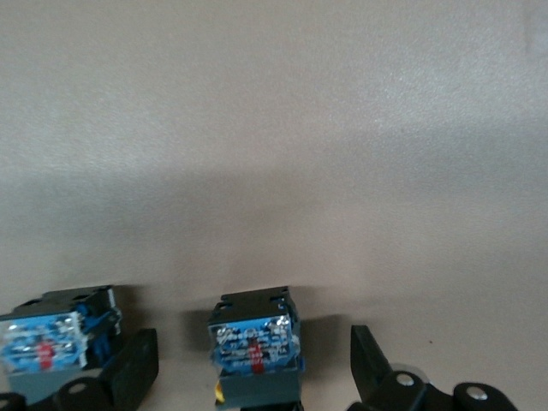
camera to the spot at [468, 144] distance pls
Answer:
about 0.141 meters
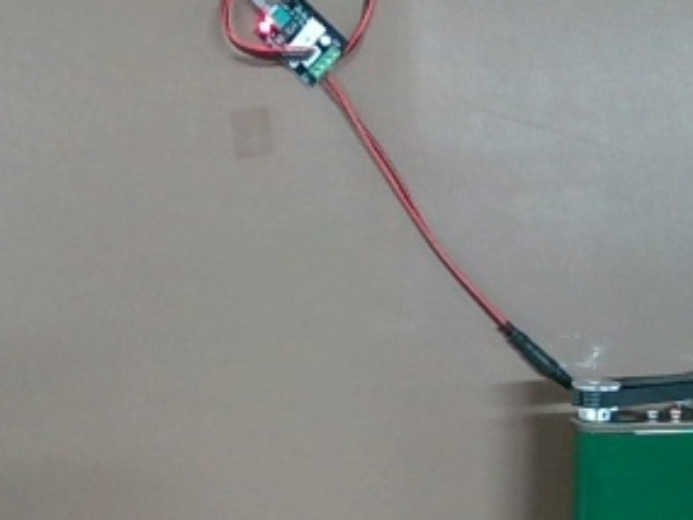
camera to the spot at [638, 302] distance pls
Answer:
about 0.621 meters
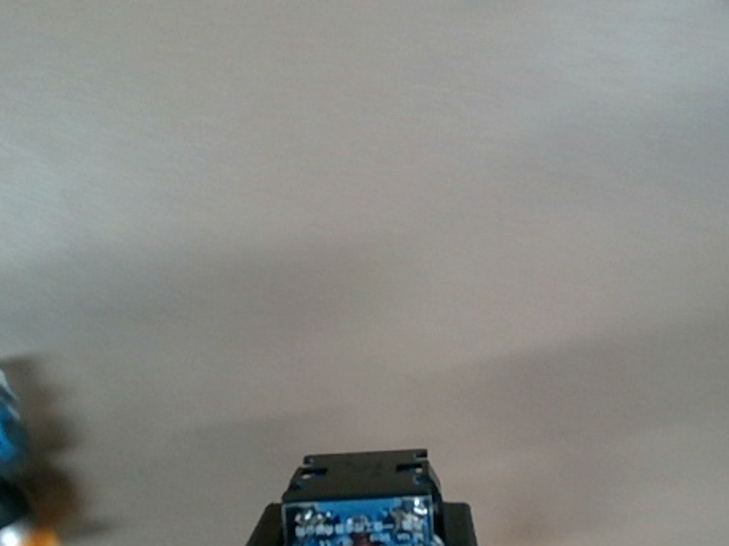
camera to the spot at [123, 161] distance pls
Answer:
about 0.222 meters
